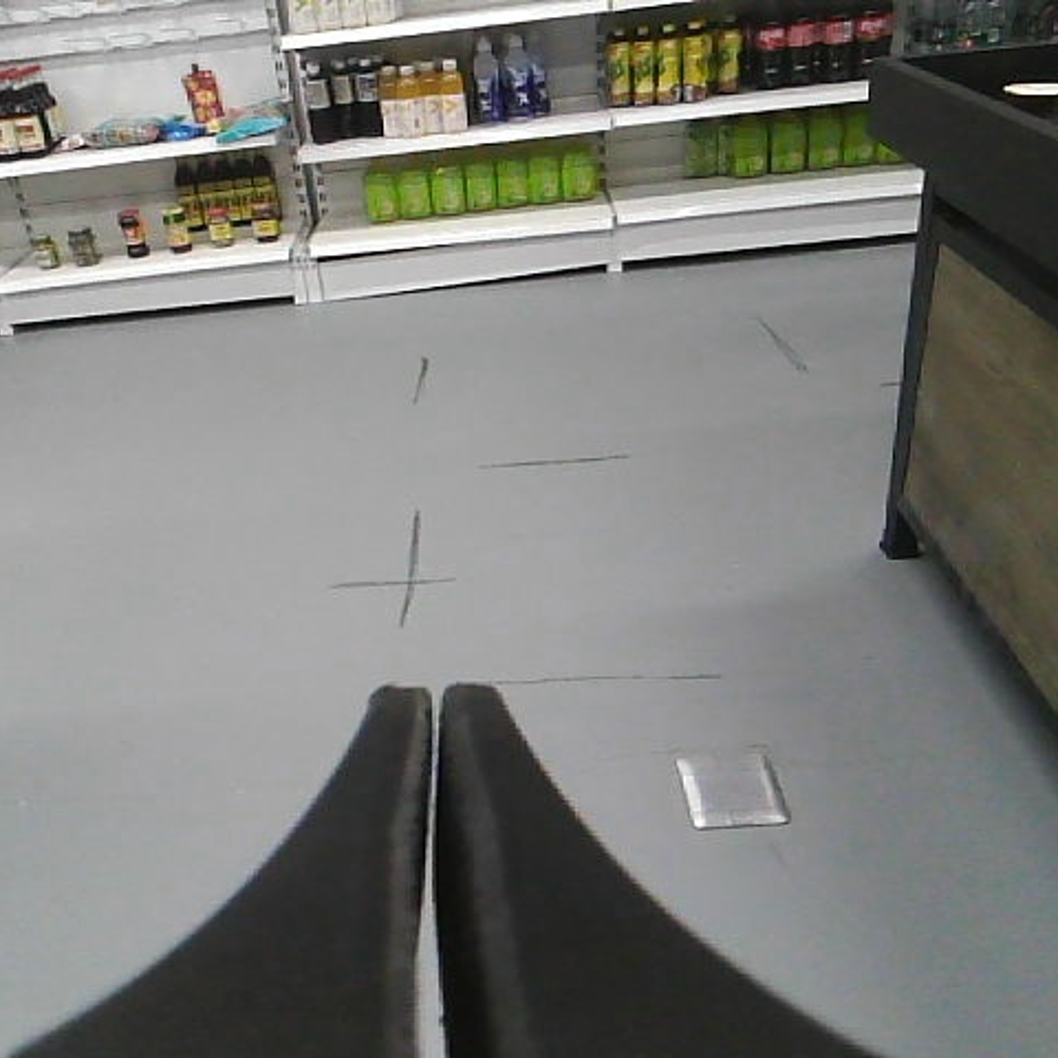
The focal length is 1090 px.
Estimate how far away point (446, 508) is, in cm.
209.6
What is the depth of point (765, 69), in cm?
314.0
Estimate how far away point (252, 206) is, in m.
3.440
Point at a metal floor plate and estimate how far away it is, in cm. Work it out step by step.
Position in the image: (730, 785)
Edge pixels: (684, 795), (779, 786)
Span in the image = √((779 − 684)² + (795 − 786)²) = 95 px
Actual span ≈ 11.8 cm
Depth = focal length × actual span ÷ span in the image = 1090 × 11.8 ÷ 95 = 135.4 cm
